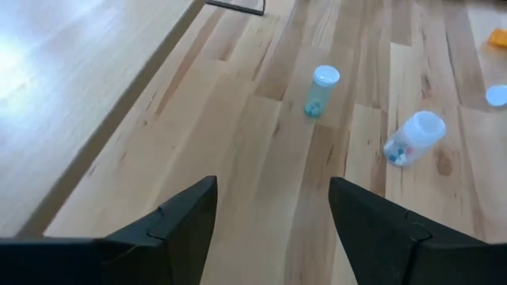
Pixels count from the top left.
- Give your best guess for how wide the white cap seen at 326,74 is. (Unit: cm)
= 2.7
